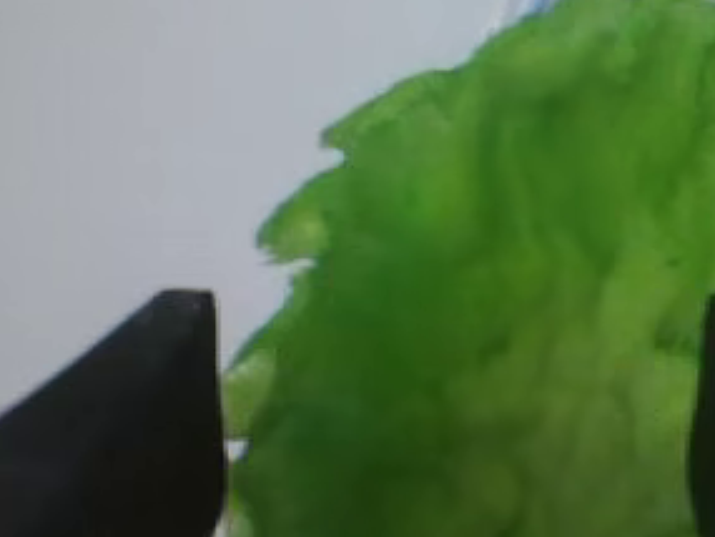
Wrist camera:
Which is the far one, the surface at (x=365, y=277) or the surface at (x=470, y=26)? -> the surface at (x=470, y=26)
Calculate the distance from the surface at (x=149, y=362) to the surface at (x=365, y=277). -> 4.5 cm
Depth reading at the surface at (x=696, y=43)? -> 16.4 cm
